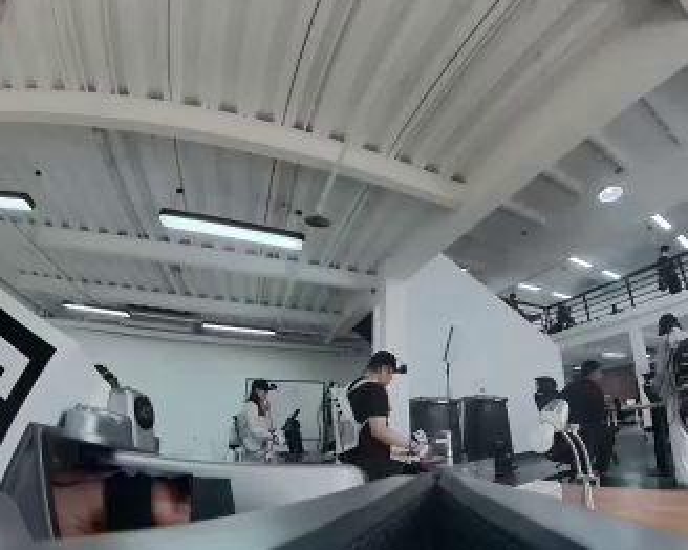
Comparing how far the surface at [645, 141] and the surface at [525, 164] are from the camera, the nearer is the surface at [525, 164].
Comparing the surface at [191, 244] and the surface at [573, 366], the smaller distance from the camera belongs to the surface at [191, 244].
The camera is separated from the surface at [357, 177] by 2.21 m.
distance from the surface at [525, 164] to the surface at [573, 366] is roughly 6.39 m
